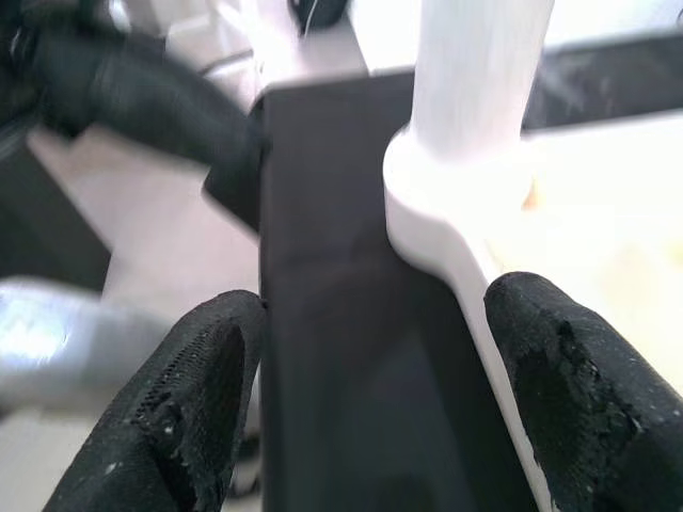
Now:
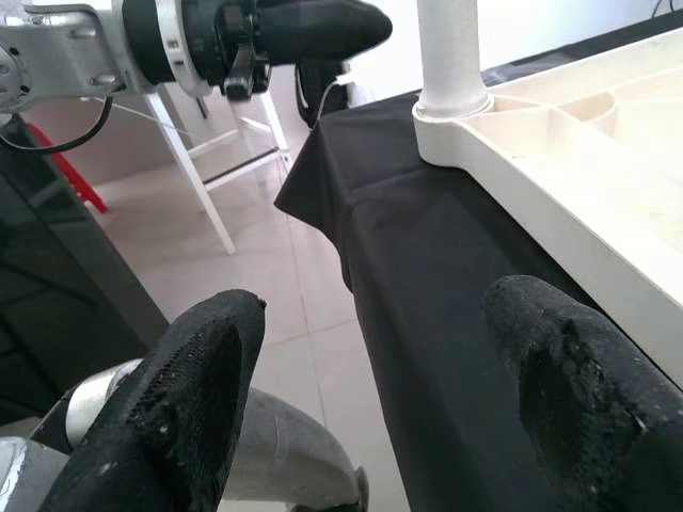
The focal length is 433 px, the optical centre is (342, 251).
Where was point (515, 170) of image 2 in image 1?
hidden
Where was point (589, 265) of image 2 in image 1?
out of view
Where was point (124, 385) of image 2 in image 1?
on the gripper
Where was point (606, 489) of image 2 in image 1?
on the gripper
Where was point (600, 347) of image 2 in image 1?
on the gripper
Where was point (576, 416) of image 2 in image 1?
on the gripper
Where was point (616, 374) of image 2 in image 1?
on the gripper
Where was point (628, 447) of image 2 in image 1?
on the gripper
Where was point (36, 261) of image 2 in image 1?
out of view
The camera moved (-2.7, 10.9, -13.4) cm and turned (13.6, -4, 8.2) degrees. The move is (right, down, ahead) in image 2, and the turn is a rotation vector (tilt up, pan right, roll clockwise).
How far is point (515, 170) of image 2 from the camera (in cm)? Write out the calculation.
Same point in image 1: hidden, so can't triangulate
Depth: about 23.3 cm
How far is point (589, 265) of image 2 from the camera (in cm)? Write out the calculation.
Same point in image 1: out of view, so can't triangulate
Depth: about 18.4 cm
